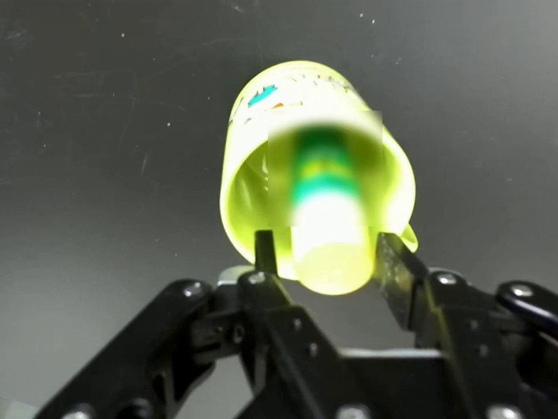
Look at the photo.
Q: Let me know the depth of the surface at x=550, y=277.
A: 35.7 cm
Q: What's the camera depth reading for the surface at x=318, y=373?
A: 8.1 cm
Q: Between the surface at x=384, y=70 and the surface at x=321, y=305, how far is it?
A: 19.4 cm
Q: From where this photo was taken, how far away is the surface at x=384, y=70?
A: 25.8 cm
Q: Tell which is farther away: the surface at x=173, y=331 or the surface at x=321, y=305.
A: the surface at x=321, y=305
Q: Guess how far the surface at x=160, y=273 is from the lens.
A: 33.0 cm
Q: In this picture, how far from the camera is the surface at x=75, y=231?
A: 30.4 cm
